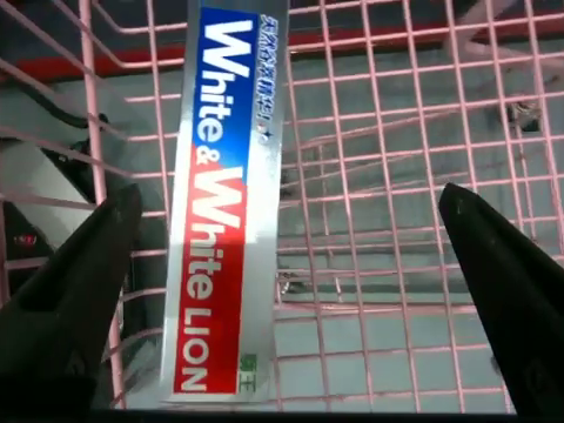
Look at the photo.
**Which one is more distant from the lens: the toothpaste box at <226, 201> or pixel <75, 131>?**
Pixel <75, 131>

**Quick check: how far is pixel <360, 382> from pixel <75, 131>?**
83.0 cm

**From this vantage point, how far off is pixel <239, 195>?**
17.6 cm

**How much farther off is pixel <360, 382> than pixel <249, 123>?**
64.0 cm

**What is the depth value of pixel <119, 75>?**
85.3 cm

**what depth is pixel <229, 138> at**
17.9 cm

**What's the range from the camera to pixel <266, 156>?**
18.3 cm

